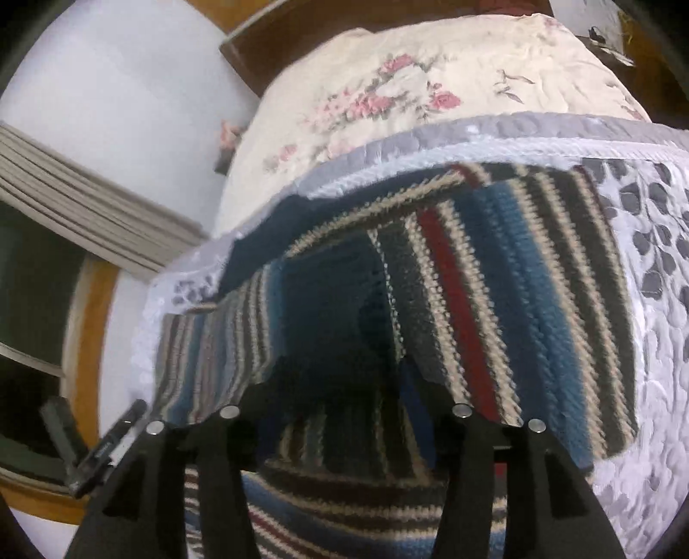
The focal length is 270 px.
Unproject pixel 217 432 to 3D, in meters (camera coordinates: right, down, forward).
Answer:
(-0.040, 0.044, 0.068)

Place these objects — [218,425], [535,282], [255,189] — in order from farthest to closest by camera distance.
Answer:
[255,189] > [535,282] > [218,425]

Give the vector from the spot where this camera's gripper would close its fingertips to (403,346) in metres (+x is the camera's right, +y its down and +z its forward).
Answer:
(0.031, -0.008, 0.010)

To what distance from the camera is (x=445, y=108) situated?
0.489 m

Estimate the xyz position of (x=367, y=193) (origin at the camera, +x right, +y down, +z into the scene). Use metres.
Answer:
(0.016, -0.067, 0.167)

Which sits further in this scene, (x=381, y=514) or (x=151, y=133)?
(x=151, y=133)

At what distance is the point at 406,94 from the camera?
22.08 inches

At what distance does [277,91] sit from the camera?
92.4 cm

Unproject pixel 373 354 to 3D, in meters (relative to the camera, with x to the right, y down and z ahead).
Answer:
(0.017, 0.035, 0.146)

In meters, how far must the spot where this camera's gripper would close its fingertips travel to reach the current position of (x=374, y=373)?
0.024

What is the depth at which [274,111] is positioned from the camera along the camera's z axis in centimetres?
90.3

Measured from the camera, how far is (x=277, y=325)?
0.638 ft

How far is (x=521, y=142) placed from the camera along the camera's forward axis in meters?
0.137

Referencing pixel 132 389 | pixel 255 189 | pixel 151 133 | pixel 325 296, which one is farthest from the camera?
pixel 151 133

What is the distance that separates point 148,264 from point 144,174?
579 mm

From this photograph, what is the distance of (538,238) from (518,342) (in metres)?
0.055

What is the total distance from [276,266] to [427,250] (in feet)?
0.405

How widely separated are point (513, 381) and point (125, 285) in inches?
57.91

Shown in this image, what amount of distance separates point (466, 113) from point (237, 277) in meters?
0.596

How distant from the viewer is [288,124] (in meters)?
0.821

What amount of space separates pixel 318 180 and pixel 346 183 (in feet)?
0.144

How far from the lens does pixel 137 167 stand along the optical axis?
40.54 inches

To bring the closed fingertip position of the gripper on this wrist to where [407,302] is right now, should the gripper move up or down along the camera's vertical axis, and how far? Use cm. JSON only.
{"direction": "up", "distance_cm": 3.1}

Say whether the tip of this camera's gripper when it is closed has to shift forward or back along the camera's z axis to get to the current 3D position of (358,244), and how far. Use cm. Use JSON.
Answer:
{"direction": "forward", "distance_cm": 3.5}

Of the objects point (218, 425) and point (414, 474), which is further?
point (414, 474)

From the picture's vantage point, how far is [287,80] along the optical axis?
902mm
